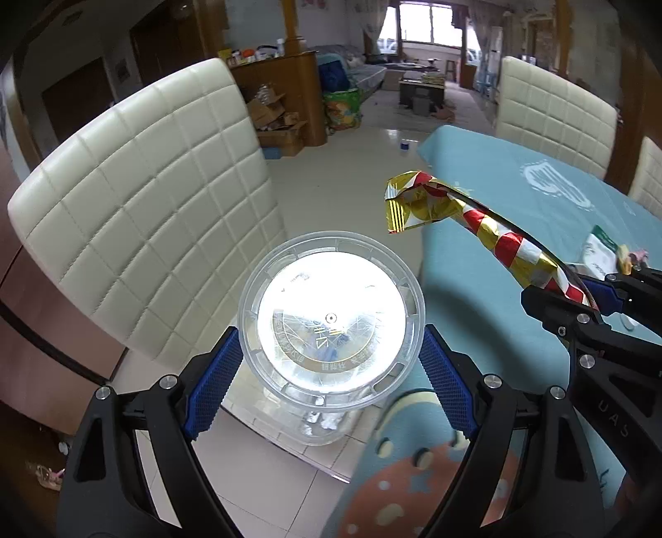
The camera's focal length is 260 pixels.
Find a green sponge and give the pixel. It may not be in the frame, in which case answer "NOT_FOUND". NOT_FOUND
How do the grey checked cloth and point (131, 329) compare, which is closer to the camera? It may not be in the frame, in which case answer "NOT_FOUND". NOT_FOUND
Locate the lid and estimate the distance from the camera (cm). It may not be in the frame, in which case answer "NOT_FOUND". (331, 319), 11.7 cm
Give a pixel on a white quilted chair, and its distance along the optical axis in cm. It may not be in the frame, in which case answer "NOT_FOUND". (149, 207), 26.8 cm
